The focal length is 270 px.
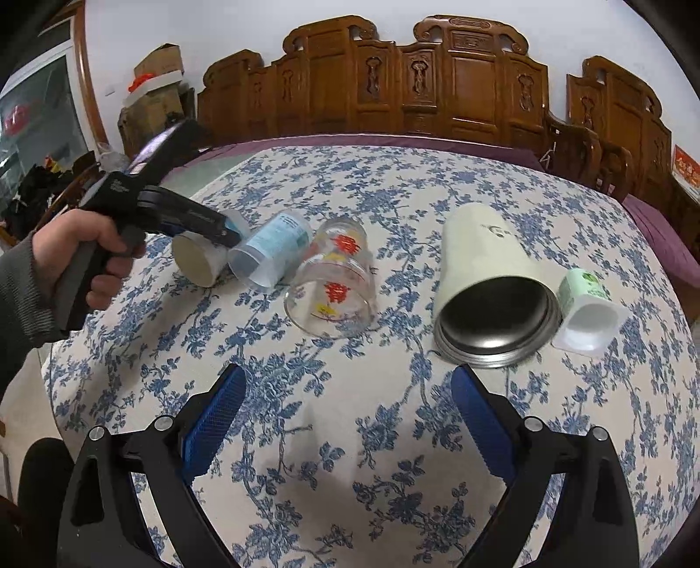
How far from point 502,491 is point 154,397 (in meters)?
0.295

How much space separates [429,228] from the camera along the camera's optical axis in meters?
0.319

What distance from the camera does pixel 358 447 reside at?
0.160 metres

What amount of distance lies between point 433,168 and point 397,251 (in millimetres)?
278

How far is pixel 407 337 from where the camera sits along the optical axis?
0.217m

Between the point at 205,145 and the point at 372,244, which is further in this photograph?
the point at 205,145

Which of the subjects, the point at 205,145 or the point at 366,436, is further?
the point at 205,145

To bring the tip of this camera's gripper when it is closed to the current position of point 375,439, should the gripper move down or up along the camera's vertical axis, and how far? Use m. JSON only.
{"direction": "down", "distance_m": 0.062}

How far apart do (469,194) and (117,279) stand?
0.471m

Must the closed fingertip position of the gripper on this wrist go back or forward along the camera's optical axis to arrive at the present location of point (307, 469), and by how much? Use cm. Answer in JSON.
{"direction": "forward", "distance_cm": 2.2}

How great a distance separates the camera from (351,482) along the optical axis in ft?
0.470

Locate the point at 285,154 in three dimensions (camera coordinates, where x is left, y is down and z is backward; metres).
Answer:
(0.160, -0.359, -0.612)

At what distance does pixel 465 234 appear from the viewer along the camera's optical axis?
189 millimetres

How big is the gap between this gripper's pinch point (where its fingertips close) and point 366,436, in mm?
71

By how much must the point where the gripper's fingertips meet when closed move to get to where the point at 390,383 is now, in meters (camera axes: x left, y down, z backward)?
(-0.030, 0.030, -0.062)

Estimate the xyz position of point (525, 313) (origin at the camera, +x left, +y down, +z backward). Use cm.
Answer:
(-13.8, 1.5, -17.7)

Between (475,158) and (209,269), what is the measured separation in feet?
1.865

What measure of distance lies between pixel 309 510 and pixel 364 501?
1.41 inches

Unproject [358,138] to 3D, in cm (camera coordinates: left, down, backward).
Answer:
(-4.5, -69.1, -104.8)

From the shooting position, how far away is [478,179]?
0.418 m

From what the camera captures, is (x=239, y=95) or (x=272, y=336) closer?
(x=272, y=336)

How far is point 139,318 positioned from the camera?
26.6 centimetres

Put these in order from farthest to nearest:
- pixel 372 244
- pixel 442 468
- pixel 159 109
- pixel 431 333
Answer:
pixel 159 109 > pixel 372 244 > pixel 431 333 > pixel 442 468

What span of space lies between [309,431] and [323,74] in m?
1.486

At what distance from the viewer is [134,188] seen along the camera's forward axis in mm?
151

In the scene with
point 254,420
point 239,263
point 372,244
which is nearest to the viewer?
point 254,420

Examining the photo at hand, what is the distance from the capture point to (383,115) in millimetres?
1058
